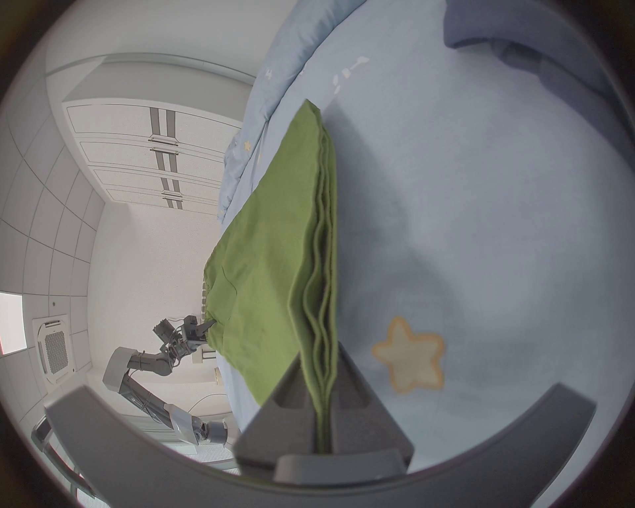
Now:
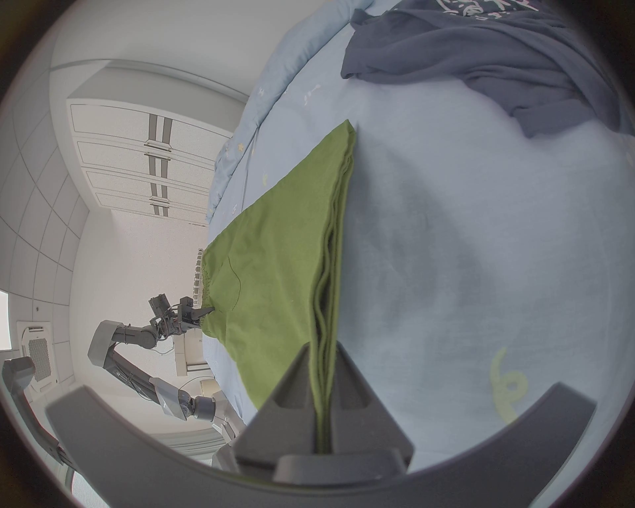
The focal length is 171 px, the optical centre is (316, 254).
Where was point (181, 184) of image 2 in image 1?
[192, 178]
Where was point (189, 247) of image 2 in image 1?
[205, 239]
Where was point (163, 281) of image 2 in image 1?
[180, 273]
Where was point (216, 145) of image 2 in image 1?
[226, 136]
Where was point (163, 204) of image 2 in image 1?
[176, 198]
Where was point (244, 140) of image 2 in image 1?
[251, 137]
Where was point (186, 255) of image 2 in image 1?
[203, 246]
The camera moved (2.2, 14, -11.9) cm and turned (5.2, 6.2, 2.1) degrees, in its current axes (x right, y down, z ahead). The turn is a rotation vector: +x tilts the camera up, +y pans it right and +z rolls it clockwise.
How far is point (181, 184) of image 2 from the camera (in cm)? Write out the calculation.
Same point in image 1: (192, 178)
Lens distortion: too large to triangulate
Estimated depth ~ 134.3 cm
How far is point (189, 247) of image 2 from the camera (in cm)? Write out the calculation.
Same point in image 1: (205, 239)
Lens distortion: too large to triangulate
Estimated depth ~ 216.7 cm
